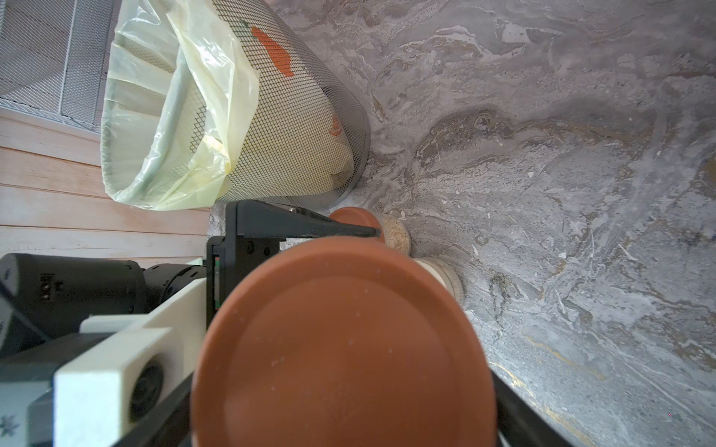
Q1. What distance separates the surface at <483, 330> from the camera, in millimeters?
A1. approximately 297 mm

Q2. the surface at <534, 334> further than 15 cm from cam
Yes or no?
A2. yes

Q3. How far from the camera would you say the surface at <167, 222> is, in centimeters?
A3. approximately 69.7 cm

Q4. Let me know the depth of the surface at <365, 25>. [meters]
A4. approximately 0.437 m

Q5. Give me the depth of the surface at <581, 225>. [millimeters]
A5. approximately 253 mm

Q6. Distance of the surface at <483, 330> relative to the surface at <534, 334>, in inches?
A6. approximately 1.9 in

